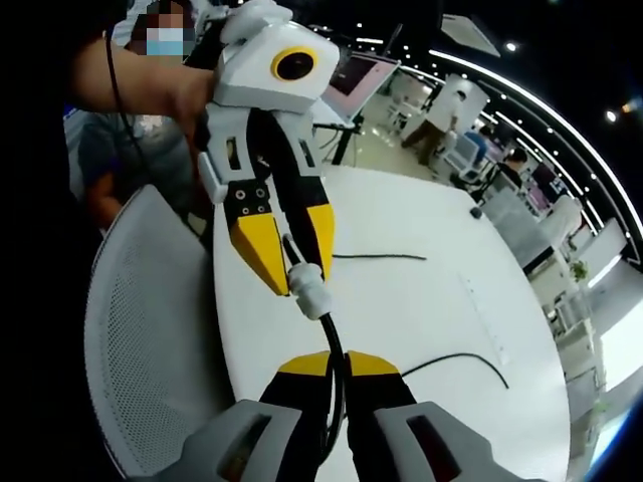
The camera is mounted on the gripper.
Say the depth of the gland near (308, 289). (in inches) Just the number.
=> 4.5
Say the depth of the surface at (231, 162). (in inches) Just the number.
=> 4.3
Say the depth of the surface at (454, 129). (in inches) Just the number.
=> 104.2
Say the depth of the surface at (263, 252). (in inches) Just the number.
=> 4.4
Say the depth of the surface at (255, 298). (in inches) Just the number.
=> 12.3
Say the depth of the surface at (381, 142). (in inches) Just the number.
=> 129.0
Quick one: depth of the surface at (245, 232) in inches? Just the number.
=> 4.2
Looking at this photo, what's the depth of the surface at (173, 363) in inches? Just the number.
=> 7.2
